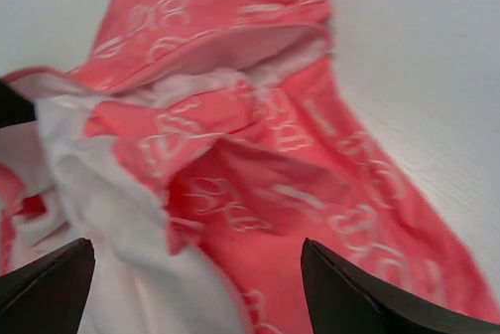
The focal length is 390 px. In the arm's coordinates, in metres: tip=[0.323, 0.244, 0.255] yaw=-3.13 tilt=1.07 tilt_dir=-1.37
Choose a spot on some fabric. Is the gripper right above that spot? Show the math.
Fabric: at (203, 145)
Spot straight below the gripper: (271, 256)
Error right in the picture ≈ -0.025 m
Error up in the picture ≈ 0.064 m
Picture right, in the arm's axes = (cos(yaw), sin(yaw)) = (cos(-3.13), sin(-3.13)) = (-1.000, -0.012)
Picture up, in the arm's axes = (-sin(yaw), cos(yaw)) = (0.012, -1.000)
Move = error right × picture right + error up × picture up = -0.025 × (-1.000, -0.012) + 0.064 × (0.012, -1.000) = (0.026, -0.064) m
New position = tip + move = (0.323, 0.244) + (0.026, -0.064) = (0.349, 0.180) m
Distance to move = √(0.026² + (-0.064)²) = 0.069 m
Lined up (within 0.02 m)? 0.069 ≥ 0.02, so no
